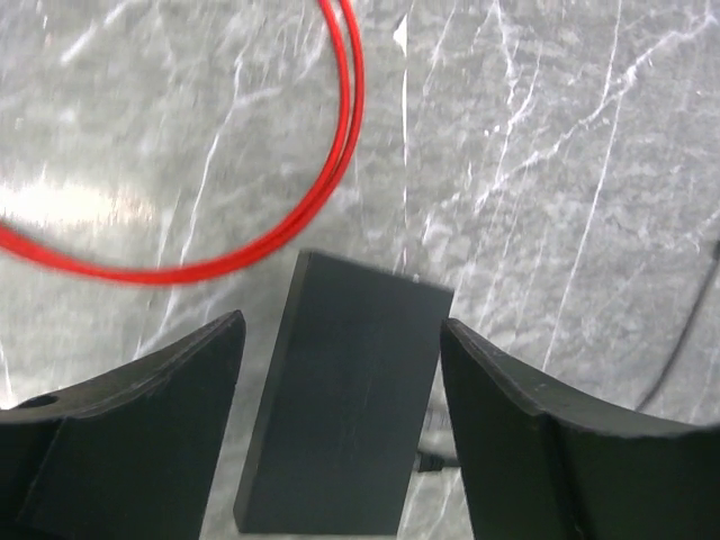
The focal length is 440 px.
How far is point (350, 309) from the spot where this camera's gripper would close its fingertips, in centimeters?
10.4

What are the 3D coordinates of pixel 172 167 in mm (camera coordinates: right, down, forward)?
(-100, -57, 235)

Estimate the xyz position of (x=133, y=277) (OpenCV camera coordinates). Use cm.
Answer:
(-11.6, 0.2, 22.7)

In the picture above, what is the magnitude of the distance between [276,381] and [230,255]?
7.4cm

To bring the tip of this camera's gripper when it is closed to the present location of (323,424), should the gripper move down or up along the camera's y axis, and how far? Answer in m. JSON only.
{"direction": "down", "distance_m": 0.068}

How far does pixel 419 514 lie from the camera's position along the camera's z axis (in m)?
0.31

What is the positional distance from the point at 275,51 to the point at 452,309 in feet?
0.67

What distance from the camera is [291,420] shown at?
9.47 inches

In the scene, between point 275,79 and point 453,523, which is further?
point 453,523

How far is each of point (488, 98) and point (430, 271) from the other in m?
0.14

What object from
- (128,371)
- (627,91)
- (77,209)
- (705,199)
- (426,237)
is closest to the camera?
(128,371)

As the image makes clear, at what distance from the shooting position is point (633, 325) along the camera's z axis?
0.40m

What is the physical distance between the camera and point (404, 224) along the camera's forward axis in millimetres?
296

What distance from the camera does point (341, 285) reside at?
251 mm

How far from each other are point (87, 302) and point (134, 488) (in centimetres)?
17.4

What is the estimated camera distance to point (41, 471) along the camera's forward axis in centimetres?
5.7

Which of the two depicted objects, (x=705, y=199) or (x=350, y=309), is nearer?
(x=350, y=309)

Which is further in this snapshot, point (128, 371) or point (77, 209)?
point (77, 209)

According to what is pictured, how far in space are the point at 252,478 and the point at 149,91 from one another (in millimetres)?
212

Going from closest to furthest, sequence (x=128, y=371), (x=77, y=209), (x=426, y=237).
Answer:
(x=128, y=371) < (x=77, y=209) < (x=426, y=237)

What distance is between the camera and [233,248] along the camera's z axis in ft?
0.82

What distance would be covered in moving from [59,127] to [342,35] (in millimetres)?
168

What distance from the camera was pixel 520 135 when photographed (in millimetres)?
335

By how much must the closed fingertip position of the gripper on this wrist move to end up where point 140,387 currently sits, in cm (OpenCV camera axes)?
(-3.6, 0.4, -6.5)

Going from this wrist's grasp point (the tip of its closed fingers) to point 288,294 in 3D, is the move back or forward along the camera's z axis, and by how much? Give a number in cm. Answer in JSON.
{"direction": "forward", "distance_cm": 11.4}

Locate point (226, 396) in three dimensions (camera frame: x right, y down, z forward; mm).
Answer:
(-40, 37, 132)

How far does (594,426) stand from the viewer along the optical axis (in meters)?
0.06
